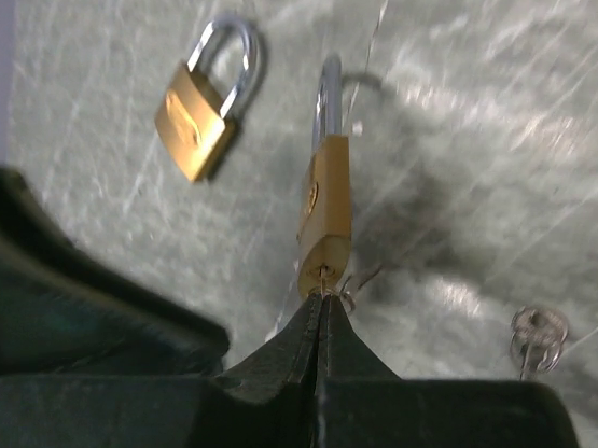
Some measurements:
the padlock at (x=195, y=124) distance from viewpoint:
27.1 centimetres.
